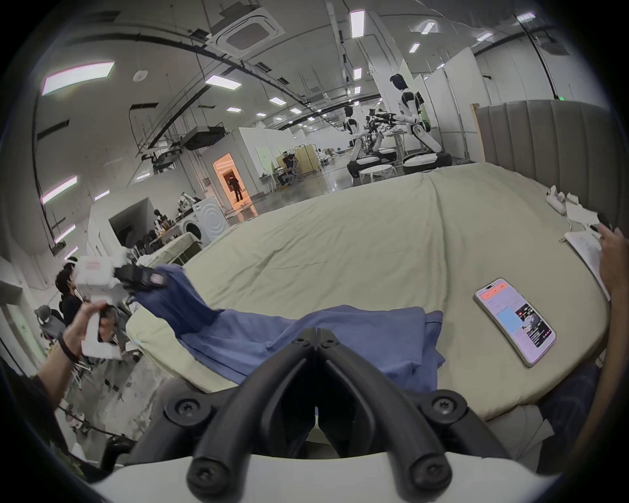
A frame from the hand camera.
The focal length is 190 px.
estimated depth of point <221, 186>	724.7cm
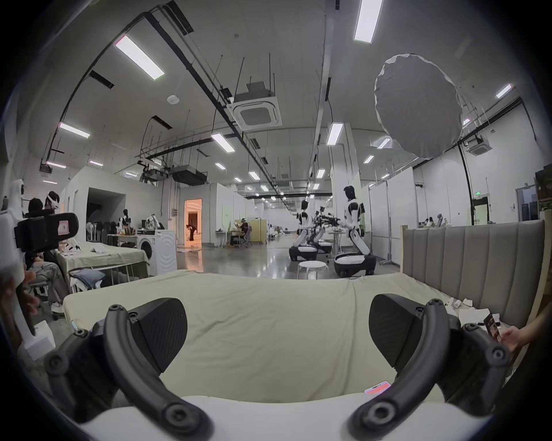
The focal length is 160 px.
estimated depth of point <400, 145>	103.8cm
